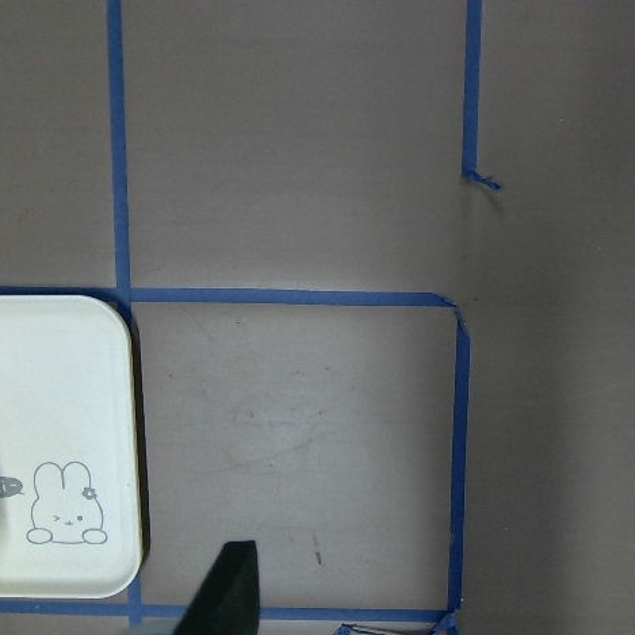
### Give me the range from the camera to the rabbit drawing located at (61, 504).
461 millimetres

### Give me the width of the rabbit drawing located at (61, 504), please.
47 millimetres

